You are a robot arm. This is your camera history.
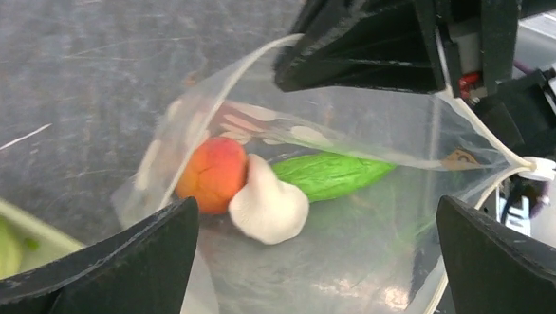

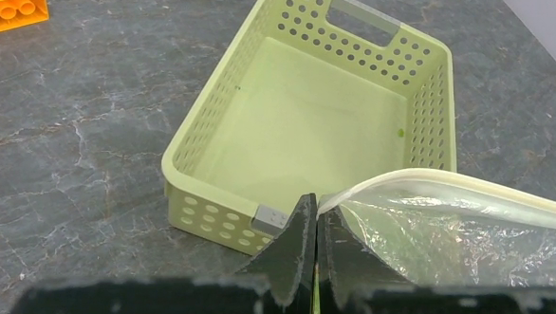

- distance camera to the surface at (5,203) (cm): 30.2
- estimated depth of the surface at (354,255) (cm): 8.9
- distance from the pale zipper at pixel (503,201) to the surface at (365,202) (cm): 7.4
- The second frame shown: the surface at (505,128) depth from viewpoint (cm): 52.6
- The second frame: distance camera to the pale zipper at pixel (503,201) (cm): 17.9
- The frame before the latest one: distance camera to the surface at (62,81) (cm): 41.5
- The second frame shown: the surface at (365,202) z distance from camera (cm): 15.5
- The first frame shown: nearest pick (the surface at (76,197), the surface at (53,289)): surface at (53,289)
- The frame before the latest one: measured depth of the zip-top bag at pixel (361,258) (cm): 39.3
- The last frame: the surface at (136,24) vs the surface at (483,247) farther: surface at (136,24)
